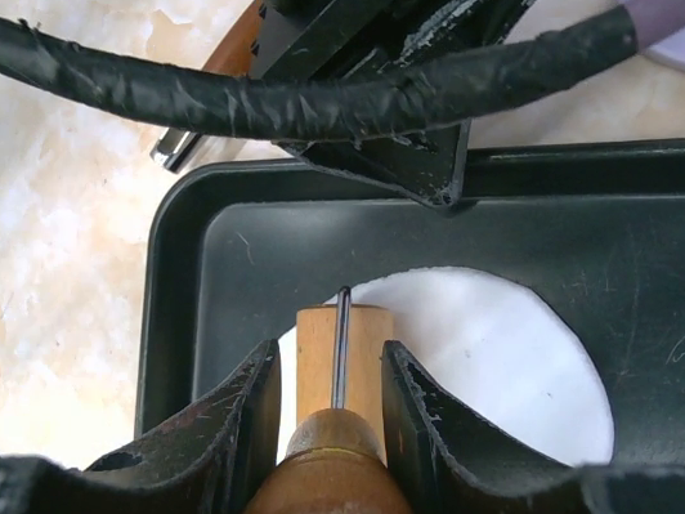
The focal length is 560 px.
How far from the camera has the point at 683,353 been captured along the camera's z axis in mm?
208

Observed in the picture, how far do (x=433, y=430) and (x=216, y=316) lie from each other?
0.214m

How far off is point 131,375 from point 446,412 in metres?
0.251

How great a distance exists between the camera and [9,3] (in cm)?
37.2

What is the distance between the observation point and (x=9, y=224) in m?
0.349

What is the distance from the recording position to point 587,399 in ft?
0.682

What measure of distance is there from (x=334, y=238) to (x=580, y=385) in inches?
4.91

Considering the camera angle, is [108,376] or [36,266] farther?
[36,266]

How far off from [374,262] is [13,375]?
9.35 inches

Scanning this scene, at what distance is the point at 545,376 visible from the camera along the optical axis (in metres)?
0.215

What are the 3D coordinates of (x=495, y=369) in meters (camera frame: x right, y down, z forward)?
(0.062, 0.046, 0.223)

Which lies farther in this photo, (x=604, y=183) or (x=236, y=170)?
(x=236, y=170)

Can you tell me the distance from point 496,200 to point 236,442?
0.608 ft

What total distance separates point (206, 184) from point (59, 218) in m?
0.119

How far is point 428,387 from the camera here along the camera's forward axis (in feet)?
0.348

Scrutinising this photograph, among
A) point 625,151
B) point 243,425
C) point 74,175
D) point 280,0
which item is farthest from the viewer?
point 74,175

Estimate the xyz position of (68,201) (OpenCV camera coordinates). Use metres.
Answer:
(-0.163, -0.033, 0.333)

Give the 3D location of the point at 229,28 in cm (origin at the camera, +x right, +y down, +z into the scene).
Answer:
(-5.5, -11.1, 27.5)

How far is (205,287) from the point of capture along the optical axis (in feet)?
0.952

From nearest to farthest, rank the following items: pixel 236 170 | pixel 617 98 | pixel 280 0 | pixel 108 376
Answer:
pixel 280 0 < pixel 617 98 < pixel 236 170 < pixel 108 376

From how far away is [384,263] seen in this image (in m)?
0.256

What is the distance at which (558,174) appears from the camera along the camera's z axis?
0.223 m
